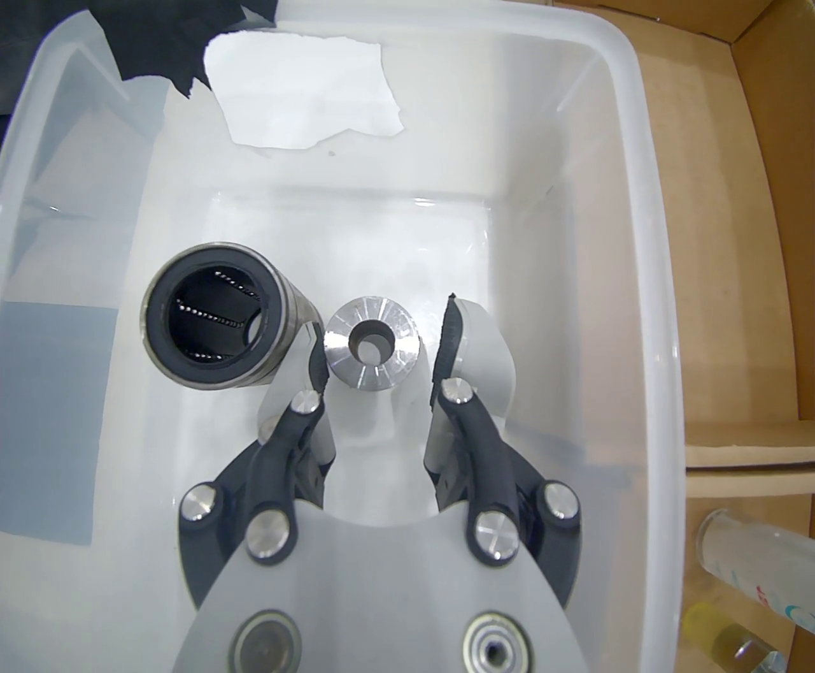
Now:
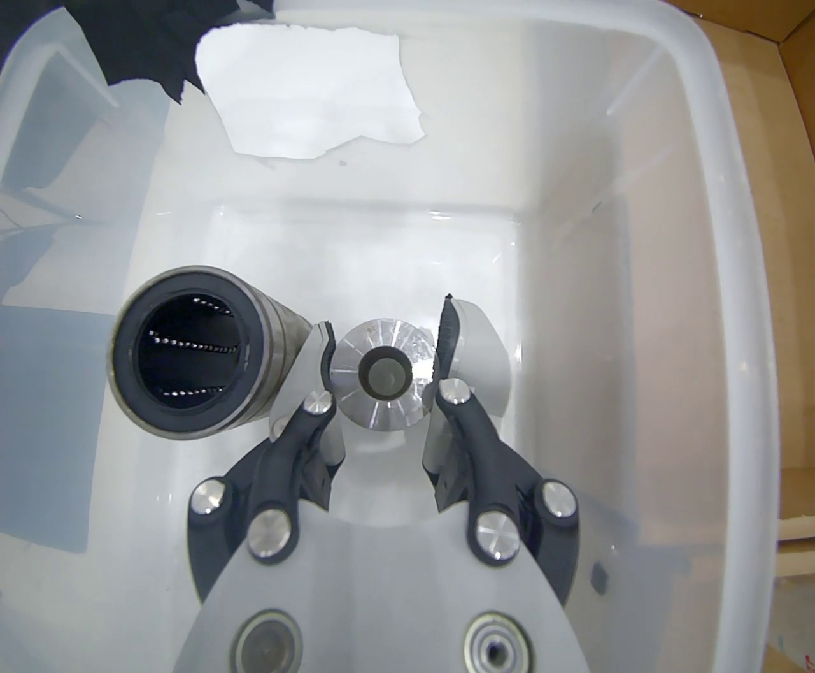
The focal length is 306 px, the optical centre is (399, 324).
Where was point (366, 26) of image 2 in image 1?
[353, 36]
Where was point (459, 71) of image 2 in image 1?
[431, 74]
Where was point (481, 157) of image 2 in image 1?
[454, 149]
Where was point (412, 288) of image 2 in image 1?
[395, 268]
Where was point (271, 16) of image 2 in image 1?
[273, 25]
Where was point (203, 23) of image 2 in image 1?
[213, 29]
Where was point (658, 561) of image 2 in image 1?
[600, 474]
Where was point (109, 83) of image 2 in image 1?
[124, 78]
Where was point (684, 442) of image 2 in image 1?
[614, 373]
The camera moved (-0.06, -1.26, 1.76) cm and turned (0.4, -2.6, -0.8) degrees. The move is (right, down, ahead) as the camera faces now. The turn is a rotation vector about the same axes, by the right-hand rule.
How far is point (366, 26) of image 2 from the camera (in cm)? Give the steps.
Match in image 1: (353, 36)
Lens distortion: too large to triangulate
Estimated depth ≈ 8.1 cm
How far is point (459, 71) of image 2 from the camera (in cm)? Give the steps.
Match in image 1: (431, 74)
Lens distortion: too large to triangulate
Estimated depth ≈ 9.3 cm
